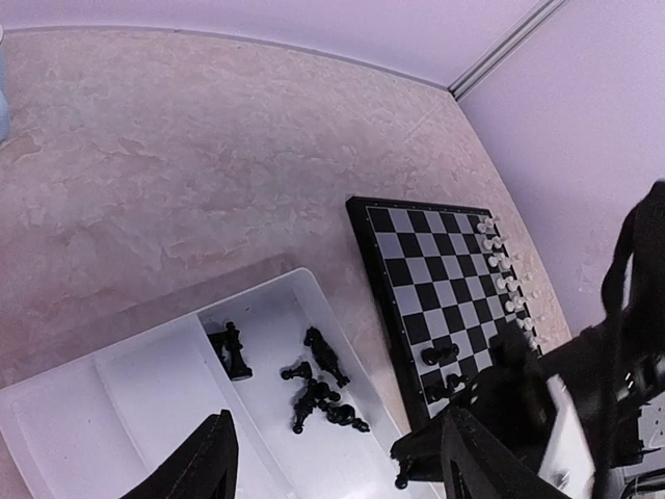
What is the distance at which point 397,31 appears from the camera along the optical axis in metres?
0.581

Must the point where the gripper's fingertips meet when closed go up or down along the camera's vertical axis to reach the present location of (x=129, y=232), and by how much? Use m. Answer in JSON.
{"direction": "up", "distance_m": 0.066}

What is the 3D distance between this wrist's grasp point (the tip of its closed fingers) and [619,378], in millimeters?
147

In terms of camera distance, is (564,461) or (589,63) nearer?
(564,461)

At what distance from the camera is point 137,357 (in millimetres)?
236

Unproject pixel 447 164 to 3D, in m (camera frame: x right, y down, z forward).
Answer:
(0.190, -0.143, 0.583)

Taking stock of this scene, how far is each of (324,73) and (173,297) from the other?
0.410 meters

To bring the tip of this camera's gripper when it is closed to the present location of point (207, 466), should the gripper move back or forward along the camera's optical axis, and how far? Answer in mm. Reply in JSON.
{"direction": "back", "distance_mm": 21}

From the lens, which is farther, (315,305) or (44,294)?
(315,305)

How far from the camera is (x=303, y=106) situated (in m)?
0.455

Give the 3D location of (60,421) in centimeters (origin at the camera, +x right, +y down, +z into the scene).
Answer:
(-18.8, 11.8, 18.4)

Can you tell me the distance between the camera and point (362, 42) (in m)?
0.584

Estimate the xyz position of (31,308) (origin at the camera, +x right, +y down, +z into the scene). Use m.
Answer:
(-0.223, 0.043, 0.205)

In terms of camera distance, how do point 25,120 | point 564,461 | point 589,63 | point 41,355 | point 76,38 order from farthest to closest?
1. point 589,63
2. point 76,38
3. point 25,120
4. point 41,355
5. point 564,461

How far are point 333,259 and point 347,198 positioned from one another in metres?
0.086

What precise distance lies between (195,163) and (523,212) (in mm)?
678

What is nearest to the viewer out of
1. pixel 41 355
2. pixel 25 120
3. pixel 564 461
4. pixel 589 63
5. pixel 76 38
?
pixel 564 461

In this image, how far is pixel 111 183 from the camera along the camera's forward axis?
280 millimetres

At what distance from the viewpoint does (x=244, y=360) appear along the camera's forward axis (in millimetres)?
278

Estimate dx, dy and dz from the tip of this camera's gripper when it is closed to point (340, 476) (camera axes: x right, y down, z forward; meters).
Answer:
(0.004, 0.141, 0.177)

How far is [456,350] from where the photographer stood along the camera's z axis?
363 millimetres

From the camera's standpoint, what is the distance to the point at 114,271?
254 mm

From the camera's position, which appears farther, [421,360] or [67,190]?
[421,360]

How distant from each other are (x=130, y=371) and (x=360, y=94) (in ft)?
1.618

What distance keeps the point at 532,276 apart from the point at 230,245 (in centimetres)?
52.2

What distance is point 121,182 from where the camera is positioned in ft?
0.935

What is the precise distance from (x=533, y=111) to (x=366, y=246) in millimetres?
565
